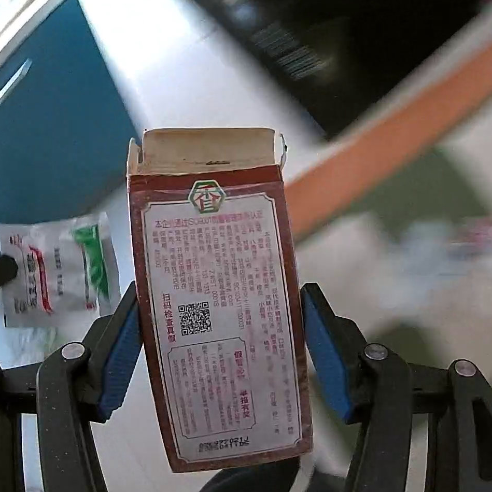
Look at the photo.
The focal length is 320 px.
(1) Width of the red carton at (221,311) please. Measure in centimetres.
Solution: 5.3cm.
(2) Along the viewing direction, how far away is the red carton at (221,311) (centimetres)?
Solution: 9.9cm.
